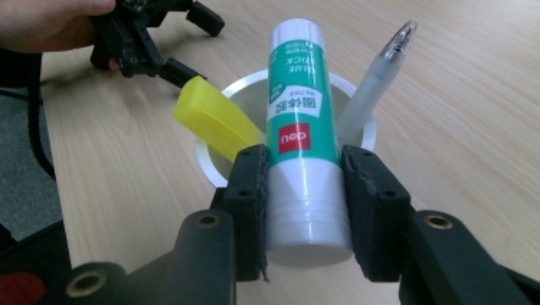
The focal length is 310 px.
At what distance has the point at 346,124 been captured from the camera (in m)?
0.142

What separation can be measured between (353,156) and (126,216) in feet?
0.688

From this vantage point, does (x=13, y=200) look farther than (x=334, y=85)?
Yes

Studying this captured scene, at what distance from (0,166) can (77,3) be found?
1339 mm

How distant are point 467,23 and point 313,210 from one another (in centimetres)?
34.6

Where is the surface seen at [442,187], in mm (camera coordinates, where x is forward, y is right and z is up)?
(220, 123, -25)

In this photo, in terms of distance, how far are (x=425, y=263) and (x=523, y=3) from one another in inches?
15.96

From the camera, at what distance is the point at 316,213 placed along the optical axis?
3.26 inches

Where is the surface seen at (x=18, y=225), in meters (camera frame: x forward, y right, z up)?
(1.062, -0.846, -0.245)

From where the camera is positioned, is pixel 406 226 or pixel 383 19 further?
pixel 383 19

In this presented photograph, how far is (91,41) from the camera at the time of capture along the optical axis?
33.1 cm

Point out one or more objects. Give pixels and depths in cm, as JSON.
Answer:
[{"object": "translucent pen", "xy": [375, 81], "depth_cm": 13.0}, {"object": "green-and-white glue stick", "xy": [298, 110], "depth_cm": 10.7}]

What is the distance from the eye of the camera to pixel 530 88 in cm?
26.0

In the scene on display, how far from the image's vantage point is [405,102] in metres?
0.272

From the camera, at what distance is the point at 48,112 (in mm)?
336

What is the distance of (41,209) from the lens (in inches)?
42.76

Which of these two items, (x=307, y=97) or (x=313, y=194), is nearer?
(x=313, y=194)

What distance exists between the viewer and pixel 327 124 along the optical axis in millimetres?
107
